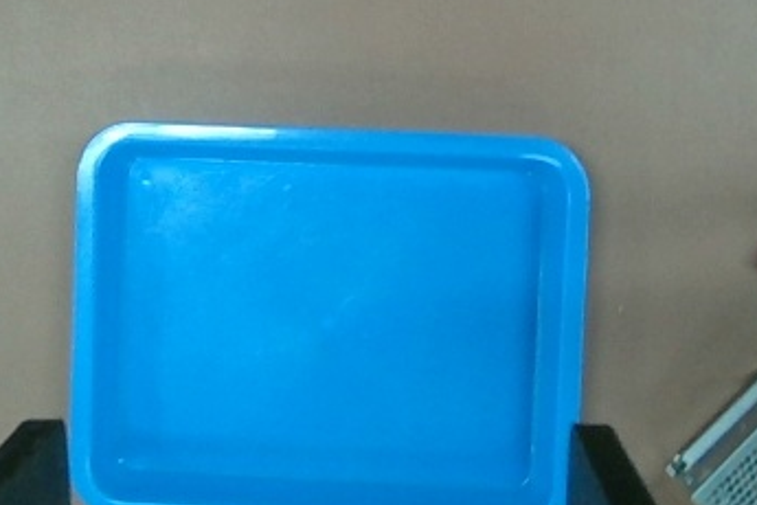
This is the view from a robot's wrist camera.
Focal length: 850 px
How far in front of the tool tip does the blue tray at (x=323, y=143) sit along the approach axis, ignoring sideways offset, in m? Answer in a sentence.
To be level with the blue tray at (x=323, y=143), the gripper must still advance 0.395 m.
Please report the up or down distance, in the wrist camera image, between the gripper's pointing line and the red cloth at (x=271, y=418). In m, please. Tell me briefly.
I can't spot any red cloth.
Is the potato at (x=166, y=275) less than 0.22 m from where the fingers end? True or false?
The camera can't see the potato from here.
